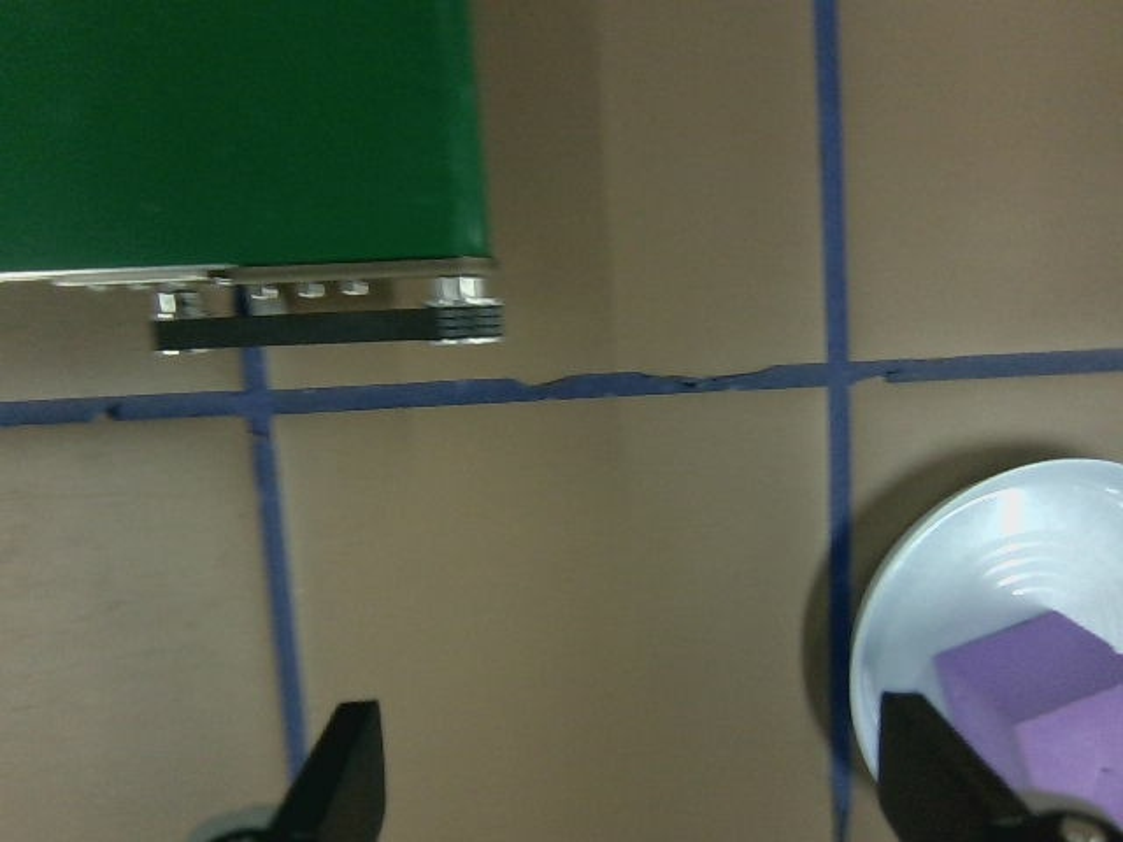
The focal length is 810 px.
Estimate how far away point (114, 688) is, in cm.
35.6
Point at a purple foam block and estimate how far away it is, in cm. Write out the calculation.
Location: (1036, 688)
Endpoints: (1029, 621), (1029, 790)
Apparent span = 790 - 621 = 169 px
True span ~ 7.7 cm
Distance from the camera = focal length * true span / apparent span = 810 * 7.7 / 169 = 36.9 cm
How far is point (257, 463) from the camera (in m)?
0.35
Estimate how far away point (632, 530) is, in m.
0.36
